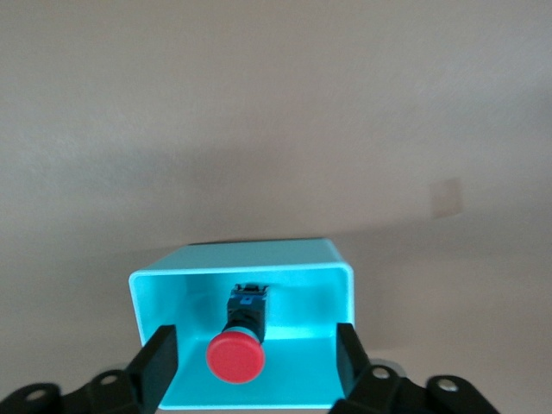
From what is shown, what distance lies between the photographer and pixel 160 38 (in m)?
0.24

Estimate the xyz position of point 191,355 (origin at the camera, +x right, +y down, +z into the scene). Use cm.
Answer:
(-7.5, 12.3, 28.3)

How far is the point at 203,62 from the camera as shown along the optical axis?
24.6 cm

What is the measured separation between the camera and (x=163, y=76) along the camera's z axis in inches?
9.84

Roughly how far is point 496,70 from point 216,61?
0.20 metres

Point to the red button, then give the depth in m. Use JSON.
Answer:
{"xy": [234, 357], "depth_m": 0.215}

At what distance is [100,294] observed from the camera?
29.8 centimetres

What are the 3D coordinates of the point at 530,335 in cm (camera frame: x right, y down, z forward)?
(21.3, 10.6, 27.9)

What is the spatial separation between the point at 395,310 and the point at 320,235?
0.304 ft

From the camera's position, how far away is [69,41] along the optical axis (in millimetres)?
248

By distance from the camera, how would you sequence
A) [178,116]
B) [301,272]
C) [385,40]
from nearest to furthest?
[385,40] < [178,116] < [301,272]

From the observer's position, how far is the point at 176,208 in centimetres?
27.4

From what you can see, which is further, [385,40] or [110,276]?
[110,276]

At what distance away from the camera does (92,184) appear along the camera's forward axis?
0.899 ft

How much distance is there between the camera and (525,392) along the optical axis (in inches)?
11.51

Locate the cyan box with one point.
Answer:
(337, 285)

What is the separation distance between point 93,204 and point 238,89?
154 mm

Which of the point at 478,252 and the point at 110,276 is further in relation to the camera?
the point at 110,276

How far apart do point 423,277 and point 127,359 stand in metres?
0.28
